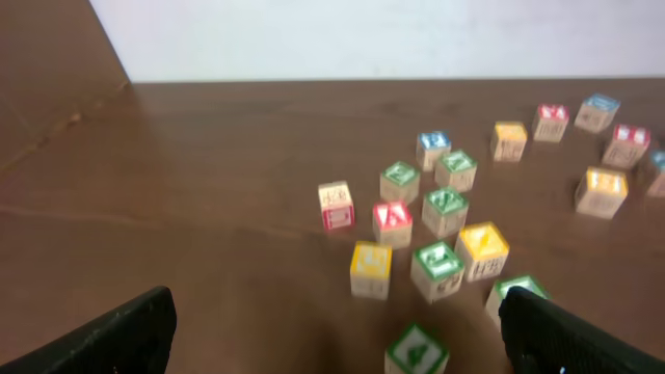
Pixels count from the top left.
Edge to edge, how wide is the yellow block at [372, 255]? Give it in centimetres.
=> 3.0 cm
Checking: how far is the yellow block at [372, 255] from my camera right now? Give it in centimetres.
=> 27.1 cm
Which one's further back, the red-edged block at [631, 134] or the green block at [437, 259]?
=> the red-edged block
